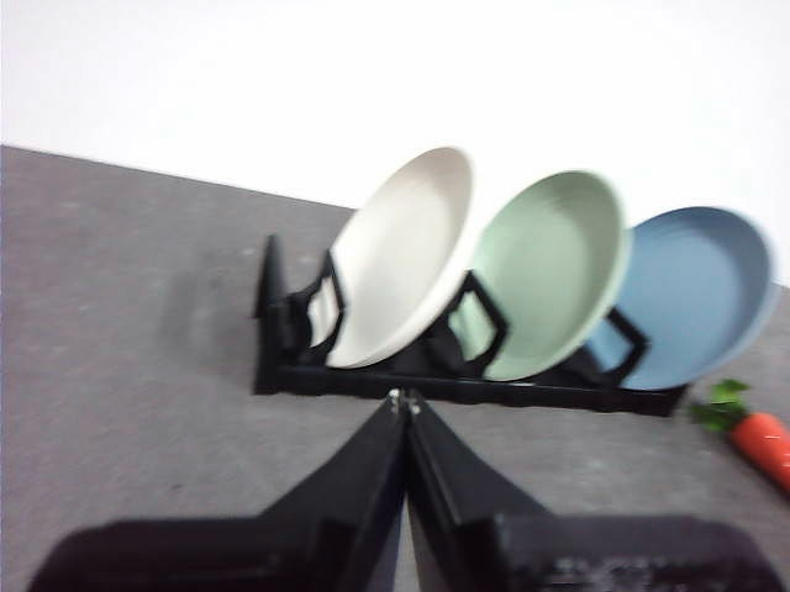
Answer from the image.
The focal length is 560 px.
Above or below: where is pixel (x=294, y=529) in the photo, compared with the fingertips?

below

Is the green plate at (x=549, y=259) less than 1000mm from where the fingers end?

yes

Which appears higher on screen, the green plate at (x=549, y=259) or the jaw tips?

the green plate at (x=549, y=259)

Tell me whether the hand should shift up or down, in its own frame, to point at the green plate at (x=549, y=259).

down

